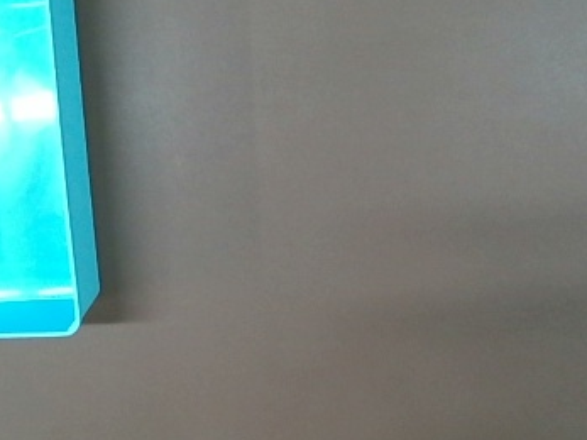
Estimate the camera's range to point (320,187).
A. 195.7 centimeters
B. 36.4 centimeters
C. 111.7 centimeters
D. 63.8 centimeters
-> D
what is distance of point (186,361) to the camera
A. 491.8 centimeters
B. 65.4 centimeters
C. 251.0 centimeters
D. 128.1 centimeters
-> B
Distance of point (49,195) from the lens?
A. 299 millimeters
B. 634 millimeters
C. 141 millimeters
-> B
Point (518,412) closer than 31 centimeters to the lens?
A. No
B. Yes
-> A
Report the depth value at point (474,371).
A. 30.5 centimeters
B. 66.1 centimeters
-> B
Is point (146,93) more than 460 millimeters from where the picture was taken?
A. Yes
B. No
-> A
